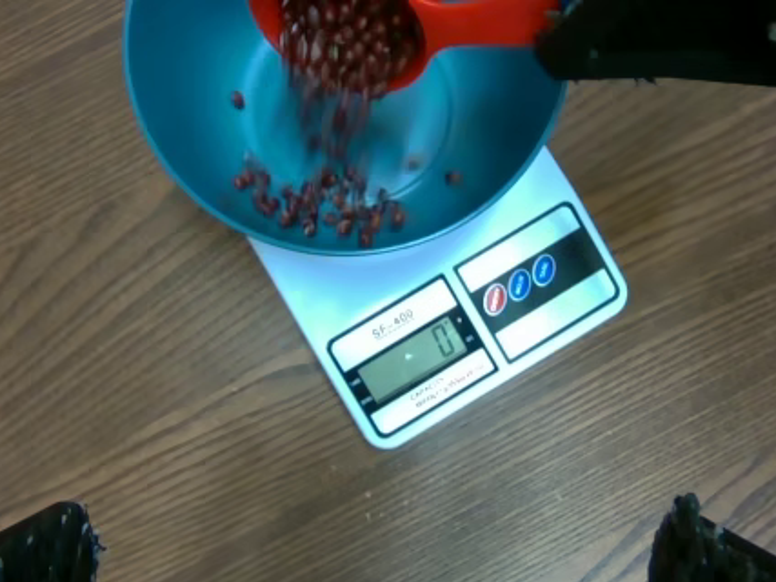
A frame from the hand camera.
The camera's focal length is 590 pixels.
To face the scoop seen at column 478, row 30 head-on, the hand should translate 0.031 m right and 0.075 m up.
Using the gripper's own axes, the move from the fingertips to the blue bowl seen at column 466, row 124 is 0.040 m right, 0.036 m up and 0.221 m forward.
Along the gripper's pointing direction, the scoop seen at column 478, row 30 lies ahead of the fingertips by 0.134 m.
Depth-wise, along the approach, the white scale seen at column 435, row 317 lies in front of the fingers by 0.193 m.
